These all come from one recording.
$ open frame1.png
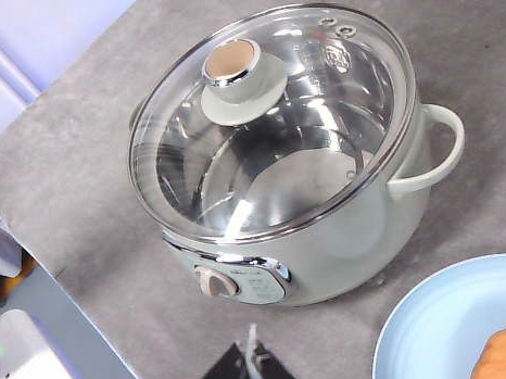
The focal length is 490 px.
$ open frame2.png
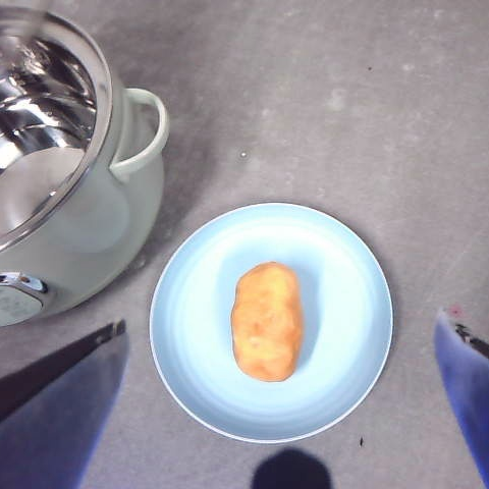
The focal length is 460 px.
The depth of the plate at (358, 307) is 16 inches.
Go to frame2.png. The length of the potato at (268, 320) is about 4 inches.
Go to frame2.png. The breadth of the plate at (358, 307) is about 8 inches.
